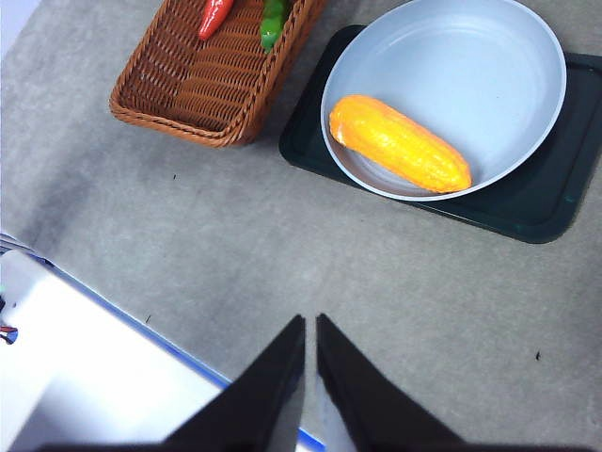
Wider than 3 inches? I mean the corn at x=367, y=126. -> No
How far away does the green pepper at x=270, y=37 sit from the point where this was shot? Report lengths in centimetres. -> About 43 centimetres
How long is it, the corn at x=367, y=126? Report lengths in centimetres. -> About 13 centimetres
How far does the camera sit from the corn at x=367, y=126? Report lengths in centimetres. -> About 34 centimetres
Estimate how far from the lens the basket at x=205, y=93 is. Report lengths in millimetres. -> About 484 millimetres
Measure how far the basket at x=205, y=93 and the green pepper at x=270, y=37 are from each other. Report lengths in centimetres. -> About 10 centimetres
